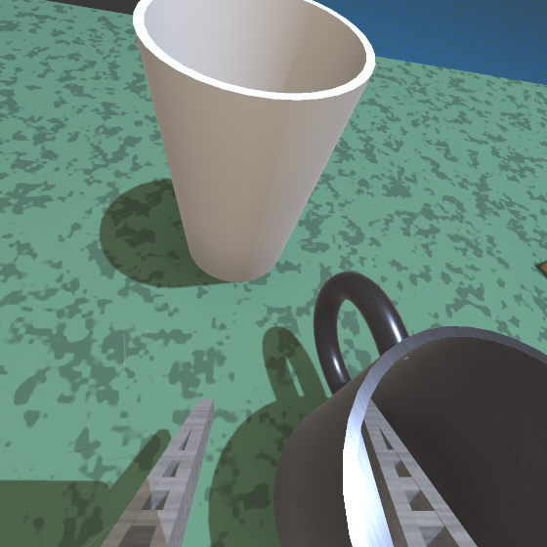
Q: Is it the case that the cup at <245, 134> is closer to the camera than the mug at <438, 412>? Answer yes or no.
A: Yes
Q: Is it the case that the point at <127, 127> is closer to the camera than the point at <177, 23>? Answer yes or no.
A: No
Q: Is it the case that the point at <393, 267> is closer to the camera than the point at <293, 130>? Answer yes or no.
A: No
